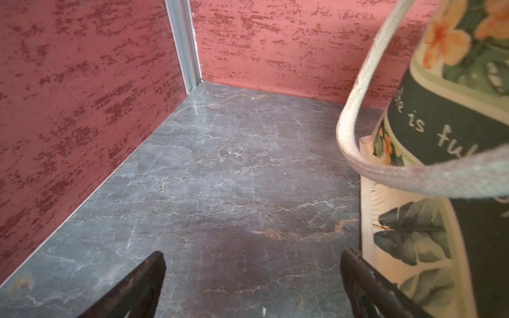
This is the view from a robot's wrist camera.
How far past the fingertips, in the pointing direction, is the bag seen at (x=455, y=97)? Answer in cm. 5.5 cm
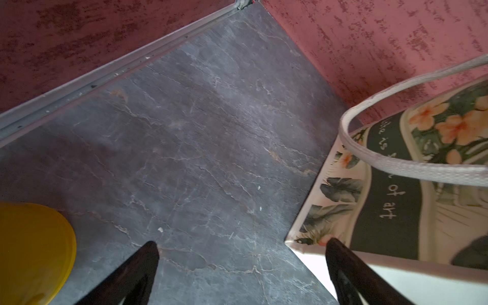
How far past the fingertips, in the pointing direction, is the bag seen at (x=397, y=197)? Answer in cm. 9.9 cm
